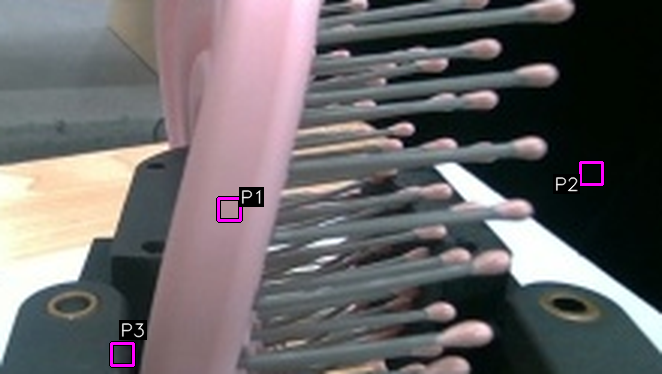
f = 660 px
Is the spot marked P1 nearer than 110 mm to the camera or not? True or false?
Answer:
true
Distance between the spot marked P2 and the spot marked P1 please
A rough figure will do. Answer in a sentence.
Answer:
Measured point to point, the spot marked P2 and the spot marked P1 are 1197 mm apart.
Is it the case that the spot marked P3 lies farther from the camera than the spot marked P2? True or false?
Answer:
false
